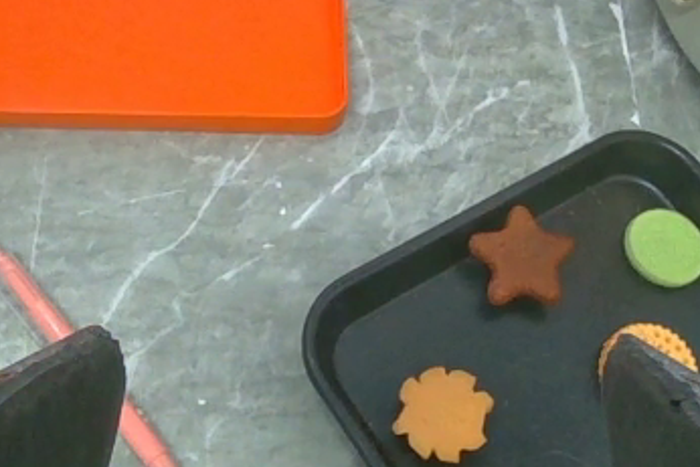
Reading the image from its top edge downward, does the green round come after the orange cookie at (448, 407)?
Options: yes | no
no
Numbering the items starting from the image's right edge, which gets number 1, the orange cookie or the green round?
Options: the green round | the orange cookie
the green round
Tapping the green round on its left side as the camera sees it: will that move the green round away from the orange cookie?
Options: no | yes
yes
If y increases upward from the bottom of the image, is the y of the green round minus the y of the orange cookie negative or positive?
Options: positive | negative
positive
